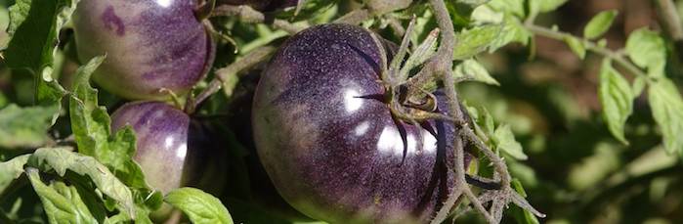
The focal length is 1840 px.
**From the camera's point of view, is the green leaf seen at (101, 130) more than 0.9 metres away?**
no

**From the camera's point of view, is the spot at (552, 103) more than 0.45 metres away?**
yes

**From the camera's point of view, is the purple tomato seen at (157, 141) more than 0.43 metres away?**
yes

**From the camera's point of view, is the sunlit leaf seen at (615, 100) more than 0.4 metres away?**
yes

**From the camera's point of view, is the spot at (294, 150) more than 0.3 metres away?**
yes

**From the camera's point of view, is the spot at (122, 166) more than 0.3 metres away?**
yes

